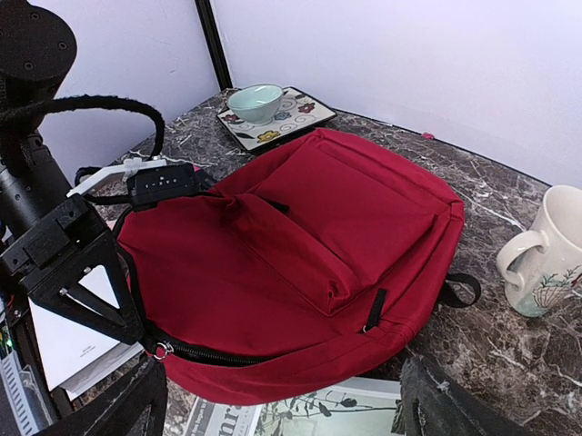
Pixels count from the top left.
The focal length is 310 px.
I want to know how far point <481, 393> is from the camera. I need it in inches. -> 9.5 inches
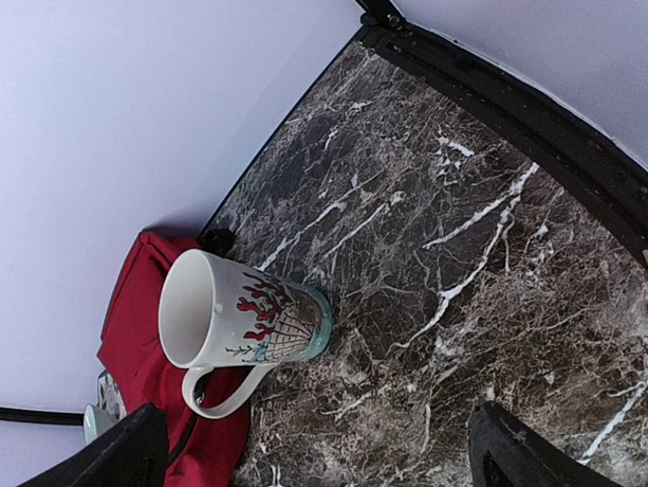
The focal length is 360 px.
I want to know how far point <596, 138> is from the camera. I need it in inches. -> 8.6 inches
